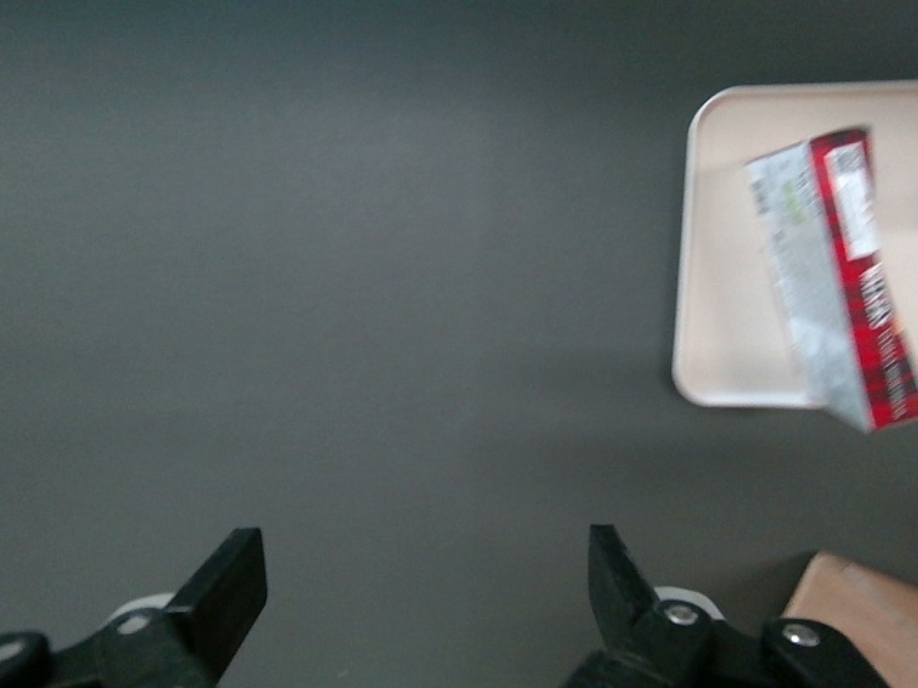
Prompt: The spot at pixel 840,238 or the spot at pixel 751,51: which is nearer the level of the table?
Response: spot at pixel 751,51

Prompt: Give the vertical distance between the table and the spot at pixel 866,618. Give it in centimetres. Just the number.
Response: 8.1

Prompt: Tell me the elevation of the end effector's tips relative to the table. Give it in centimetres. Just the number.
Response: 36.2

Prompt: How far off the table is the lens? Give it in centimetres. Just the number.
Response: 51.0

